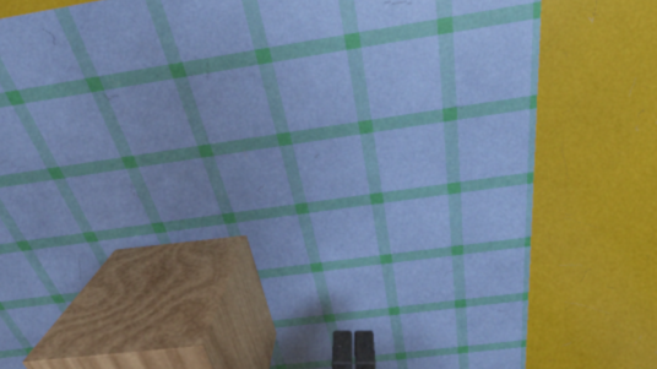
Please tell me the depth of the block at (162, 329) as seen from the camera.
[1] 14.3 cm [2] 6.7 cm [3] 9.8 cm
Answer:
[1] 14.3 cm
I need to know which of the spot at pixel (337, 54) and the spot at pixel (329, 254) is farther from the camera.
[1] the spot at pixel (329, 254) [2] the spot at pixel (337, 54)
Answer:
[1] the spot at pixel (329, 254)
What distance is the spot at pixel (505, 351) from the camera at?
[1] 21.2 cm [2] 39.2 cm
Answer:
[1] 21.2 cm
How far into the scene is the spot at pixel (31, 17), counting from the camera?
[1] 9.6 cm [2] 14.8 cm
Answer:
[2] 14.8 cm
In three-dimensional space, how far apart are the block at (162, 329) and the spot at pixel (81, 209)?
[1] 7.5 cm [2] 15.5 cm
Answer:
[1] 7.5 cm
